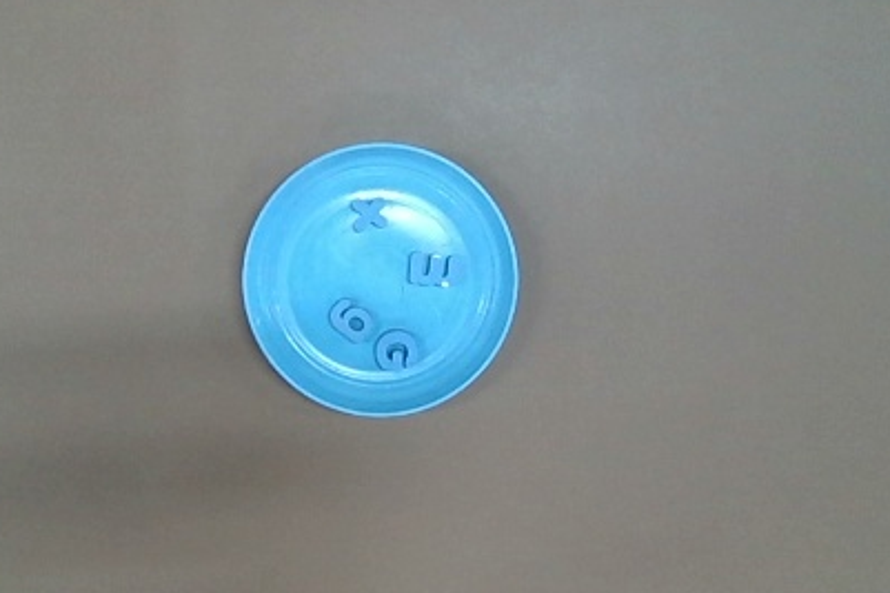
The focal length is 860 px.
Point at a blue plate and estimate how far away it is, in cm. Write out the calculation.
Pixel: (380, 258)
Opposite edges: (243, 280), (518, 280)
Apparent size = 518 - 243 = 275 px
True size ≈ 19.8 cm
Depth = focal length * true size / apparent size = 860 * 19.8 / 275 = 61.9 cm
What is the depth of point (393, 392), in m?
0.638
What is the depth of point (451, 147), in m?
0.627
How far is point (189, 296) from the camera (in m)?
0.644
